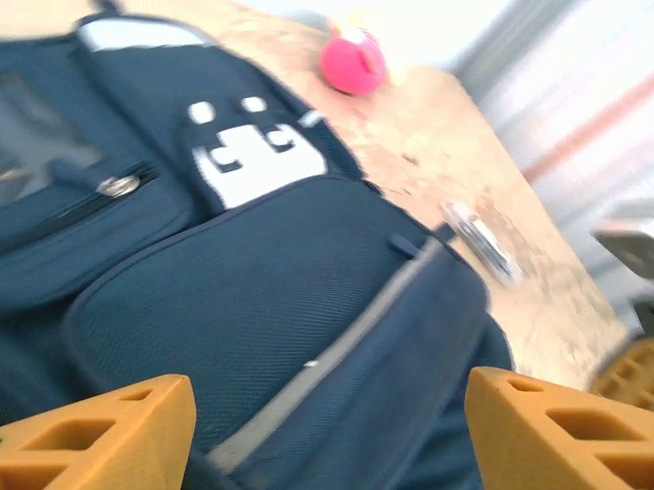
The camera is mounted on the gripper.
Distance to the spot at 628,170 exceeds distance to the spot at 328,260 by how much? Answer in a sentence. -> The gap is 42.2 cm.
Distance to the spot at 371,99 exceeds distance to the spot at 285,139 by how much? Answer in a sentence. -> The gap is 27.8 cm.
Distance to the spot at 613,324 exceeds distance to the spot at 369,381 by how much? Answer in a sentence. -> The gap is 43.7 cm.
